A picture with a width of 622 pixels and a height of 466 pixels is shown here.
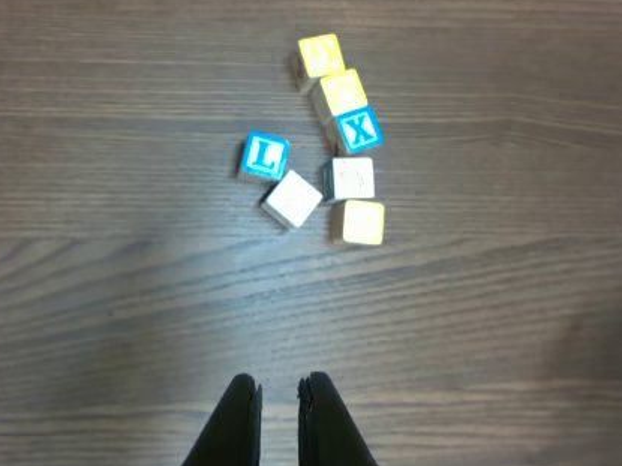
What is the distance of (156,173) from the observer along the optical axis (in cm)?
35.4

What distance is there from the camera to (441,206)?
0.408m

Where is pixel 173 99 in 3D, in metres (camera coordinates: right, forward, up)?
(-0.105, 0.361, 0.101)

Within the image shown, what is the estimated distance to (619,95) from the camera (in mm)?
459

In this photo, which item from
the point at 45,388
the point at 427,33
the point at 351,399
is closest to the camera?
the point at 45,388

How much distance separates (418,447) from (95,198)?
312mm

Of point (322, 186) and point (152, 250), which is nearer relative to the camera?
point (152, 250)

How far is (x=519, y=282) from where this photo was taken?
42.0cm

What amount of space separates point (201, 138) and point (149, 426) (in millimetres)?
214

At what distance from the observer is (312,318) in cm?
37.5

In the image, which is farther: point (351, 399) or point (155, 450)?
point (351, 399)

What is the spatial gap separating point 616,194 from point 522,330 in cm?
15.3

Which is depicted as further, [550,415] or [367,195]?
[550,415]

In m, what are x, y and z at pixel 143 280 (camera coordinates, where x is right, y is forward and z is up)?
(-0.123, 0.347, -0.035)

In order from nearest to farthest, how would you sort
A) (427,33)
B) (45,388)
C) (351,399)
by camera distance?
1. (45,388)
2. (351,399)
3. (427,33)

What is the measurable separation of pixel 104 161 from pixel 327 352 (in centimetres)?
22.1

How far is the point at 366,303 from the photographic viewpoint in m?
0.386

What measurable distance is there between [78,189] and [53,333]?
0.104m

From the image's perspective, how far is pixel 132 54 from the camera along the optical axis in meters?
0.356

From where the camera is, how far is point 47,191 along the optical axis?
0.335 meters

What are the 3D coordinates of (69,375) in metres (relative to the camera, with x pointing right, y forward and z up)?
(-0.170, 0.330, -0.100)

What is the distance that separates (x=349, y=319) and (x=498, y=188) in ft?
0.557

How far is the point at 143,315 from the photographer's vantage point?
345 millimetres
